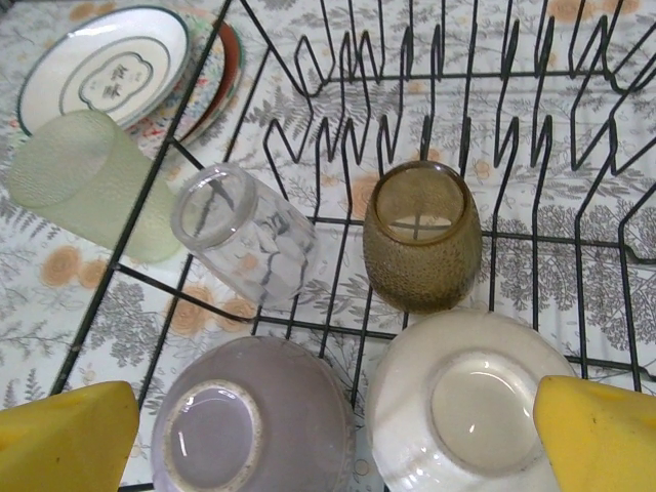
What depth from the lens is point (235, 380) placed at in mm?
195

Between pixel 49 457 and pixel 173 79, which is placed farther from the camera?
pixel 173 79

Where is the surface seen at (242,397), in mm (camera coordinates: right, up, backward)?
(-42, -72, -188)

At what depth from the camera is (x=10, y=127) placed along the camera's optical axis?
47.4cm

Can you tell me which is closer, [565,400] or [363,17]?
[565,400]

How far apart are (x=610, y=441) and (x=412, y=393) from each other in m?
0.12

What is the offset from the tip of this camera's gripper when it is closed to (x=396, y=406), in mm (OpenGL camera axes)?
(29, -39, -93)

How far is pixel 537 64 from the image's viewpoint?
1.154ft

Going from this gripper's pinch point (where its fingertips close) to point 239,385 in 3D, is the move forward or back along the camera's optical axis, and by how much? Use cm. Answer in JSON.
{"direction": "forward", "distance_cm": 9.9}

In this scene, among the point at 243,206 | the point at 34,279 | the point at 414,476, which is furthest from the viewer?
the point at 34,279

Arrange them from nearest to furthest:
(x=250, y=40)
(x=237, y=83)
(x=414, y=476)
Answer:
(x=414, y=476) → (x=237, y=83) → (x=250, y=40)

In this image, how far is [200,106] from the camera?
0.39 meters

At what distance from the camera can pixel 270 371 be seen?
0.20 meters

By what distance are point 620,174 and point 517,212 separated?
0.265ft

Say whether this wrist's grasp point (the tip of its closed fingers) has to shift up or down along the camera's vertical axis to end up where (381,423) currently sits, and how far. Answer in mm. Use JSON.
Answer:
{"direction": "down", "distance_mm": 50}

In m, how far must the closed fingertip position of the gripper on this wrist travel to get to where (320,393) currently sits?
0.12

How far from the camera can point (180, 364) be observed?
0.986ft

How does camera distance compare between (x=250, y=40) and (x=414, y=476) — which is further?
(x=250, y=40)

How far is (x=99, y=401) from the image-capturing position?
0.08 m

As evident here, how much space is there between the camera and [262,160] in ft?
1.21

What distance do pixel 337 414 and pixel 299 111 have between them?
0.931 ft

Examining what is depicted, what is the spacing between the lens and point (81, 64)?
458 mm

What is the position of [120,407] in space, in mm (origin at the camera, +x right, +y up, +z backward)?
(-47, -36, -88)

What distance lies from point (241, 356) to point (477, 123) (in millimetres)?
269

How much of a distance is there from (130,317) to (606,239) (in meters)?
0.36

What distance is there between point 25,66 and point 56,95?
0.15 meters

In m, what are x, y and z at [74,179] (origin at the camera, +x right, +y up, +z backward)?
(-0.158, 0.041, -0.244)
